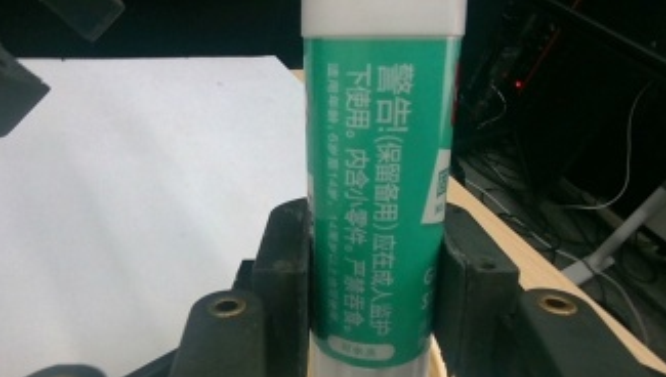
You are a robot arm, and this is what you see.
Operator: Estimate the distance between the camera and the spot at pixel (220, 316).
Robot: 2.5 inches
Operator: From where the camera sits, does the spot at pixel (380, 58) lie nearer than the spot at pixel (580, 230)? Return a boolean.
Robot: true
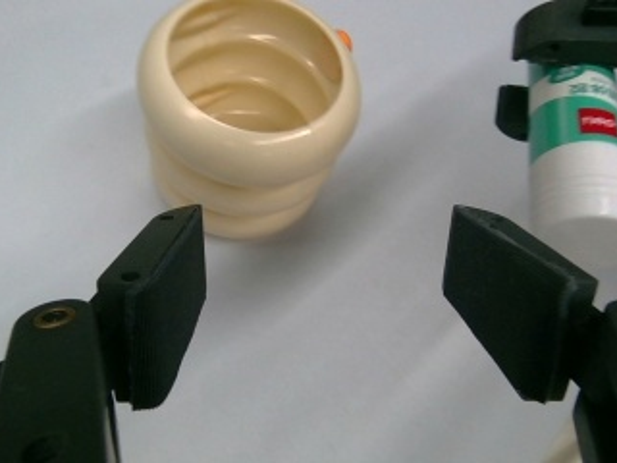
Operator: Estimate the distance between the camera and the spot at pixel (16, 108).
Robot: 9.8 inches
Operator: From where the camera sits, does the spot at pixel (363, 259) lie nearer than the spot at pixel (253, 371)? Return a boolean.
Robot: false
